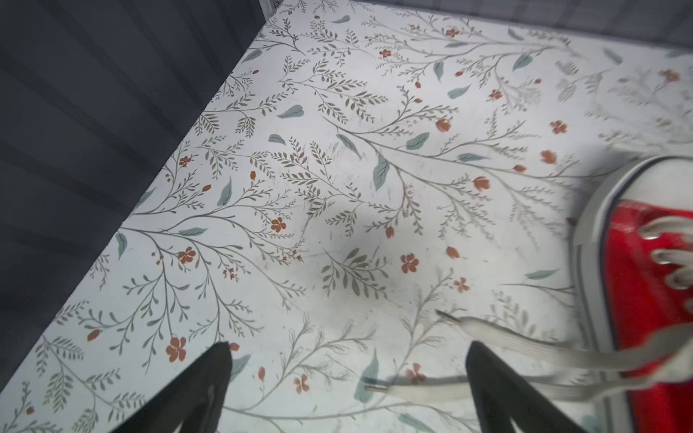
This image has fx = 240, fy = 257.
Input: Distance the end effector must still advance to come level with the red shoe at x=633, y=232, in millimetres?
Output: 94 millimetres in the pointing direction.
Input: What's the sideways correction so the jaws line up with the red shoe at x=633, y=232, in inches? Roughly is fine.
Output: 8 inches right.
